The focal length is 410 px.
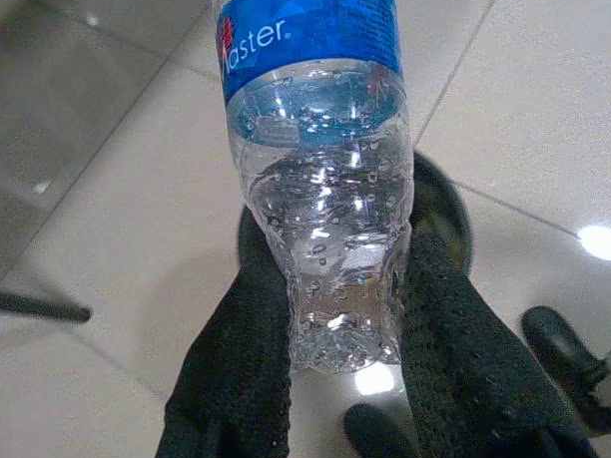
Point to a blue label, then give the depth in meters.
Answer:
(308,30), 0.087 meters

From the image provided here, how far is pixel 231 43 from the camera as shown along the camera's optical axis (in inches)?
3.81

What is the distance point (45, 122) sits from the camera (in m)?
0.838

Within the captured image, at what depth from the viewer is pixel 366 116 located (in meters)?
0.092

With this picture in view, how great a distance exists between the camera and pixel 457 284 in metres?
0.074

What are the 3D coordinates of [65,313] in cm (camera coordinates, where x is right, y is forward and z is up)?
(-38.0, 64.0, -13.4)

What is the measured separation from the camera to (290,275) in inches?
3.59

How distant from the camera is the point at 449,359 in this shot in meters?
0.063

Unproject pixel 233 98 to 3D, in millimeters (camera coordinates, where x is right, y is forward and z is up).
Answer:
(-17, 97, 32)

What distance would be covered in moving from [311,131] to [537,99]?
30.87 inches

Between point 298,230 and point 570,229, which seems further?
point 570,229

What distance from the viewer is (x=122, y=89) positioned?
837 mm

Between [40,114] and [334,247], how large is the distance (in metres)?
0.972

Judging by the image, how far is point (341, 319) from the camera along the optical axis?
0.304 feet

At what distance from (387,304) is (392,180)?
0.092 feet

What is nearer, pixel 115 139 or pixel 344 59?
pixel 344 59

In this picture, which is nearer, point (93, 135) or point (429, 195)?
point (429, 195)

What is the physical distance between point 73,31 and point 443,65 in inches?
31.33
